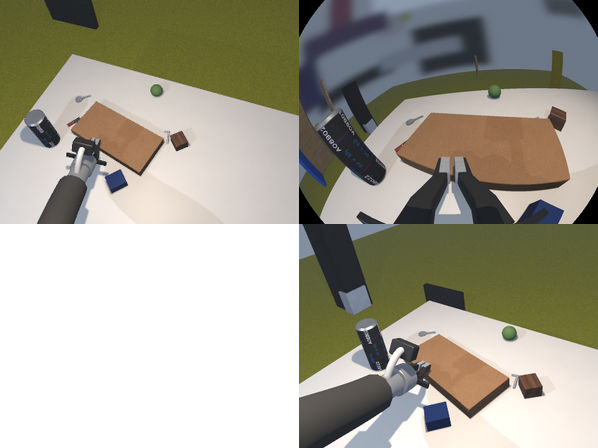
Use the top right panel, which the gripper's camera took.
(1) How much should the hand move in the plane normal to the approach direction to point right at the ball (inches)?
Solution: right: 4.8 inches / up: 3.6 inches
(2) Please report the distance between the lens and the ball. (Unit: inches)
Solution: 10.5 inches
(3) What's the planar correction from the current tool axis to the block at x=557, y=118 (inches)?
Solution: right: 8.3 inches / up: 1.5 inches
(4) Distance from the jaw tips to the key at x=412, y=120 along the approach axis (inches)?
Solution: 6.8 inches
(5) How far ahead of the fingertips, along the gripper's axis, is the block at x=557, y=118 (inches)?
Solution: 1.2 inches
(6) which way to nudge the arm for the key at x=412, y=120, left or right
Solution: left
(7) My camera shows the key at x=412, y=120; should I move up or down in this frame to point straight at it?
Solution: up
